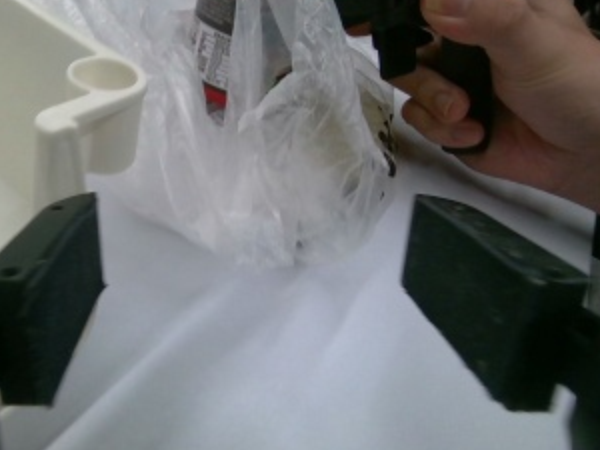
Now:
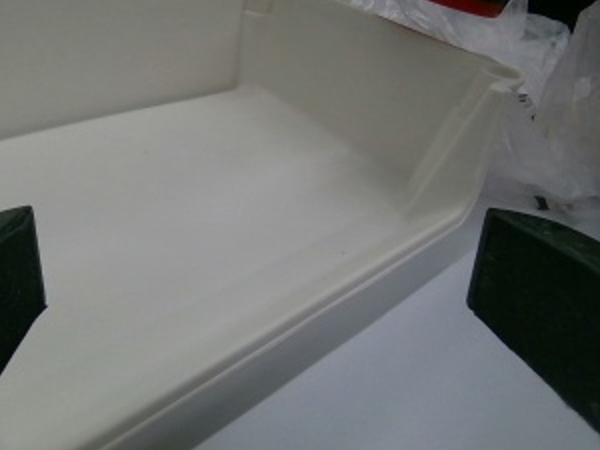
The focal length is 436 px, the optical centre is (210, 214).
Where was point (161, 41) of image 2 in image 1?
out of view
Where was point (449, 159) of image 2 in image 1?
hidden
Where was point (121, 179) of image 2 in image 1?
out of view
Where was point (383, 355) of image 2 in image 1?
out of view
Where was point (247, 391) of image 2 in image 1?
out of view
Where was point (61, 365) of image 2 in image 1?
out of view
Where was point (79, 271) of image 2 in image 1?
out of view
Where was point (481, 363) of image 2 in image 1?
out of view
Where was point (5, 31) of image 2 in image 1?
out of view
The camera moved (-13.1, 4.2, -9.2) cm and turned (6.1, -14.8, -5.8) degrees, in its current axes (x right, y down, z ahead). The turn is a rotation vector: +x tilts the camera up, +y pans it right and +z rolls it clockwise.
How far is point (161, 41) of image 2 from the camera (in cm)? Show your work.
Same point in image 1: out of view, so can't triangulate
Depth: about 28.3 cm
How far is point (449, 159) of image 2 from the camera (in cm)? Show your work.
Same point in image 1: hidden, so can't triangulate
Depth: about 21.6 cm
